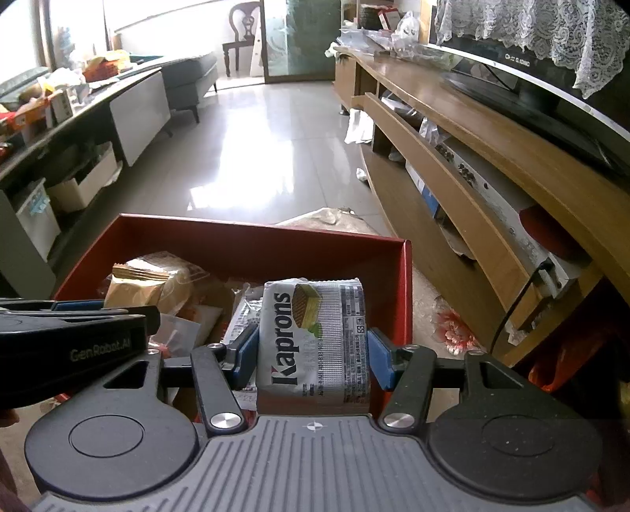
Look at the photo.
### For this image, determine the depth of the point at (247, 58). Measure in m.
2.539 m.

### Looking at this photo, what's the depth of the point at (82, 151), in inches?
26.7 in.

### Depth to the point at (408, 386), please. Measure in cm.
7.1 cm.

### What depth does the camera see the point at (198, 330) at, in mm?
183 mm.

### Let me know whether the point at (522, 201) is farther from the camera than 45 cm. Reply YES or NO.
NO.

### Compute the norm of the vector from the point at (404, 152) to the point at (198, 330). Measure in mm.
481 mm.

